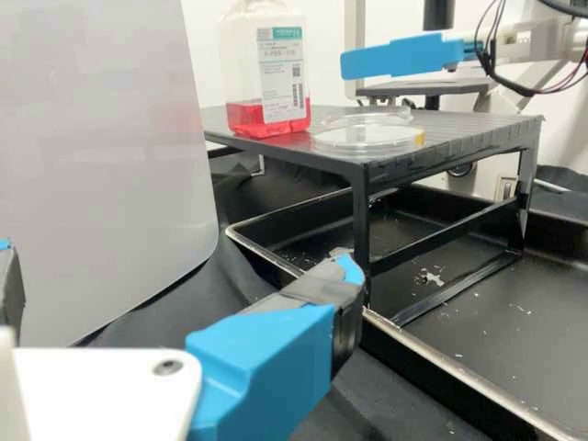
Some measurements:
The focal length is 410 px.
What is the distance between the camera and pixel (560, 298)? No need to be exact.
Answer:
39 centimeters.
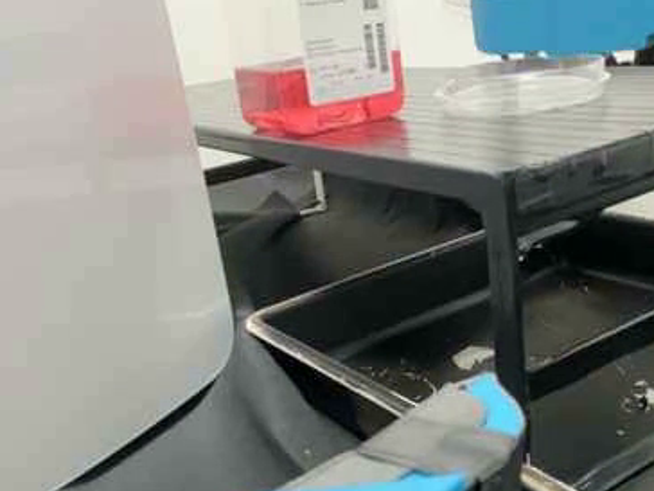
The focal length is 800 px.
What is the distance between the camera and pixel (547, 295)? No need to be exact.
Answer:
58 centimeters.
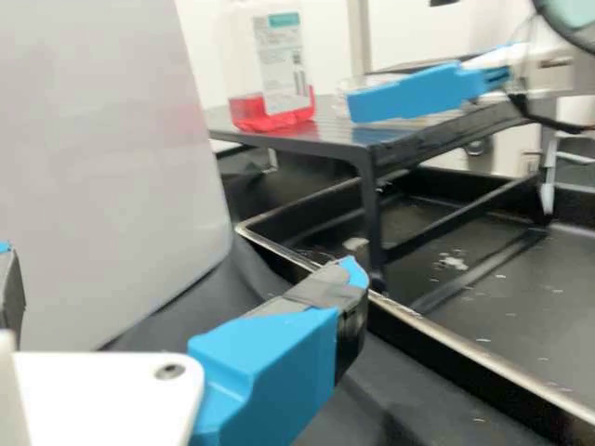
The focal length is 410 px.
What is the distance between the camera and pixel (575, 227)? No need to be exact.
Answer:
44 centimeters.
